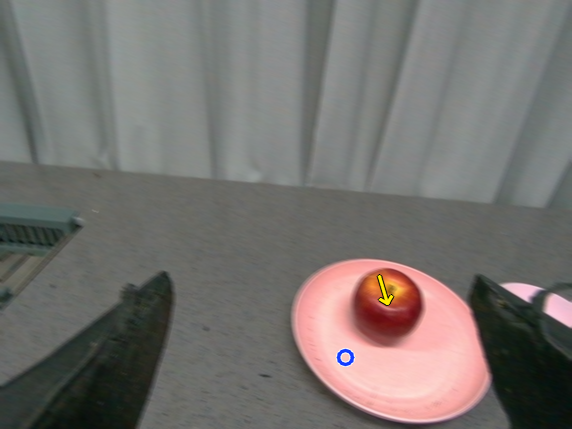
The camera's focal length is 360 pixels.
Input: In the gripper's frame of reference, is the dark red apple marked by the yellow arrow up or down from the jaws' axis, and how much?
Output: Down: 8.2 inches.
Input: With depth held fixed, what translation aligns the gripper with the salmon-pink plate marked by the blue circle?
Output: Right: 2.3 inches, down: 10.6 inches.
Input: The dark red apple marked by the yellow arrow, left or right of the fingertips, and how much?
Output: Right: 4.0 inches.
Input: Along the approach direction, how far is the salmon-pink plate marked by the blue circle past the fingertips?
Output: 7.6 inches.
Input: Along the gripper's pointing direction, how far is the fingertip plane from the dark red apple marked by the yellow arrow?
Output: 8.4 inches.
